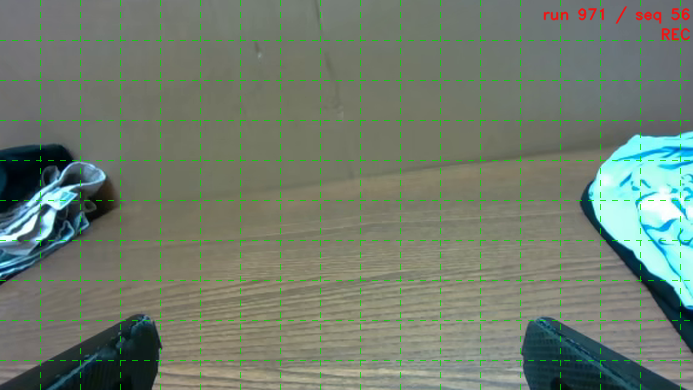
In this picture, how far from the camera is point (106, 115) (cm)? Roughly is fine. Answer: Maybe 66 cm.
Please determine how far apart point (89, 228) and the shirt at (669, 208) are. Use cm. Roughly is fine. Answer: I'd say 83 cm.
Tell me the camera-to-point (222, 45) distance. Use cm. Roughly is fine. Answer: I'd estimate 57 cm.
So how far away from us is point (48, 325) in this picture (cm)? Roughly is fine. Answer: Close to 45 cm.
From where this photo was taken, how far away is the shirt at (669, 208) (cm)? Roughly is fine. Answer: It's about 37 cm away.
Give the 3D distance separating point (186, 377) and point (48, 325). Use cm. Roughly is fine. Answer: 24 cm or so.
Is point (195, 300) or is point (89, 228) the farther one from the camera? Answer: That would be point (89, 228).
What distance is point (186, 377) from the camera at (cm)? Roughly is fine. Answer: Looks like 34 cm.
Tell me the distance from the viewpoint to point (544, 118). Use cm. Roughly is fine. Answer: Around 56 cm.
